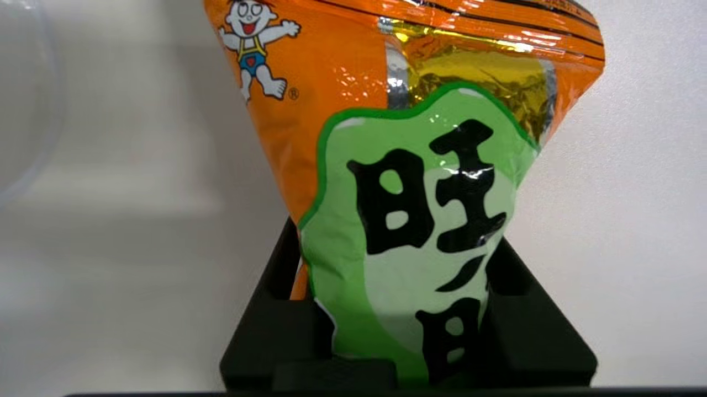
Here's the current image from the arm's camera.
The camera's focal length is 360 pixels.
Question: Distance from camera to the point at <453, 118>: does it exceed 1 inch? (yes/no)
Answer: Yes

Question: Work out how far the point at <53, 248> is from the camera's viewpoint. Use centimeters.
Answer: 11.9 centimeters

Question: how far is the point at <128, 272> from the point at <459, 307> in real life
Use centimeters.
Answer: 11.7 centimeters

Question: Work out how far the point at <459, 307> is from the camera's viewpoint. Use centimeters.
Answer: 6.6 centimeters

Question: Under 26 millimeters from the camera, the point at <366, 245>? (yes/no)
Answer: No

